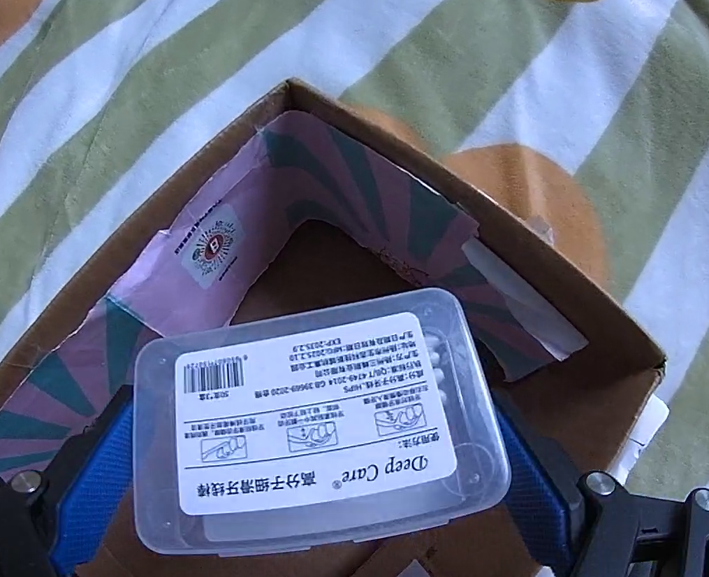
Point (378, 126) lies at roughly 13.4 cm from the camera.
The photo places point (285, 304) at a depth of 21.0 cm.
When point (142, 295) and point (318, 318) are compared by camera distance, the farther is point (142, 295).
